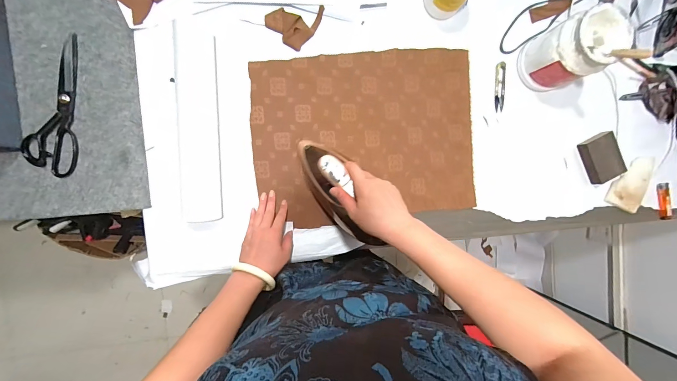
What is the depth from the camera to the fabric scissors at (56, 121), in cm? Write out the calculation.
Edge pixels: (77, 36), (25, 158)
Actual size across the view ≈ 23.6 cm
Apparent size = √((77 - 25)² + (158 - 36)²) = 133 px
Focal length ≈ 290 px
Distance = focal length · actual size / apparent size = 290 · 23.6 / 133 = 51.5 cm
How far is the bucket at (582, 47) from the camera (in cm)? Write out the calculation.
Edge pixels: (521, 81), (628, 18)
Actual size across the view ≈ 25.0 cm
Apparent size = √((628 - 521)² + (81 - 18)²) = 124 px
Distance = focal length · actual size / apparent size = 290 · 25.0 / 124 = 58.5 cm
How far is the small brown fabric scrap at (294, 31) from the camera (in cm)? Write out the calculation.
Edge pixels: (264, 20), (321, 20)
Actual size across the view ≈ 11.5 cm
Apparent size = 321 - 264 = 57 px
Distance = focal length · actual size / apparent size = 290 · 11.5 / 57 = 58.5 cm
